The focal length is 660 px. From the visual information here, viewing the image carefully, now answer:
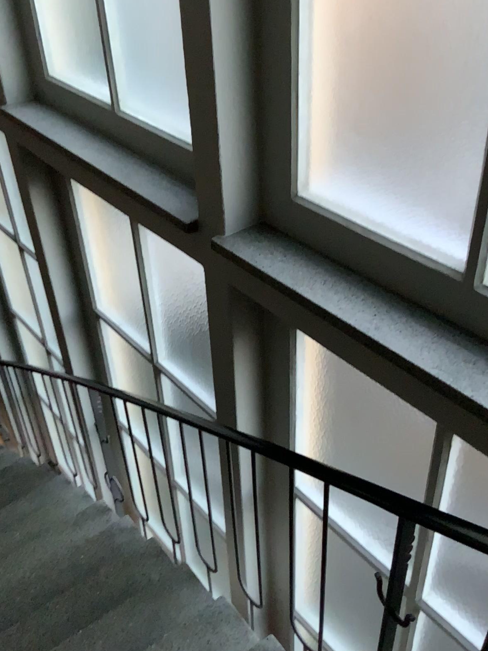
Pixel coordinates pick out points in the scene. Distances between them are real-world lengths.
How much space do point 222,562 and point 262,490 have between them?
0.40 m

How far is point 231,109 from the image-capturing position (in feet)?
5.91

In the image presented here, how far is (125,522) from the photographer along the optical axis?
11.5 feet

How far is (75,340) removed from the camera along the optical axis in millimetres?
3906

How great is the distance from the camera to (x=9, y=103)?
124 inches

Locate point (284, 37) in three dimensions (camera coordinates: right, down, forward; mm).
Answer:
(105, -748, 1692)

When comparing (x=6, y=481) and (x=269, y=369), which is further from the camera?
(x=6, y=481)

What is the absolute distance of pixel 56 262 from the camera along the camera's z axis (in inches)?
141

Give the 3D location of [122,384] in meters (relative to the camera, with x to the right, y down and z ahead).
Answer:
(-0.67, 0.33, 3.72)

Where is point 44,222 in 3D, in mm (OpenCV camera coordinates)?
(-1039, -538, 3464)

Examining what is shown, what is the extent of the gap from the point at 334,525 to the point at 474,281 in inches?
51.1

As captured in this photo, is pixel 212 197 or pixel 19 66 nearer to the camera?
pixel 212 197

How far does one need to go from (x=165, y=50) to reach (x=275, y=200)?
714 mm

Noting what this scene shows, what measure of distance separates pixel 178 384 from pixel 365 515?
1128mm

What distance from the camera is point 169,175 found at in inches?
94.7

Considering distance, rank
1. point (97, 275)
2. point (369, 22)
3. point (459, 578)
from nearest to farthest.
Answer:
1. point (369, 22)
2. point (459, 578)
3. point (97, 275)

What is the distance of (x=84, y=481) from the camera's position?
4.04 metres

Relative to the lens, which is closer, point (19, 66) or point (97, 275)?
point (19, 66)

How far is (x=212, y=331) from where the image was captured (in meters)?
2.27

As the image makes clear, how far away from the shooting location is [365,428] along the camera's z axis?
2.20m

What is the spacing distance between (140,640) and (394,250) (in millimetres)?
1753

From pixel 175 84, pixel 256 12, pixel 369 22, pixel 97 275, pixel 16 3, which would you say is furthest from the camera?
pixel 97 275

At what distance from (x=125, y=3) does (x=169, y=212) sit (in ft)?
2.46
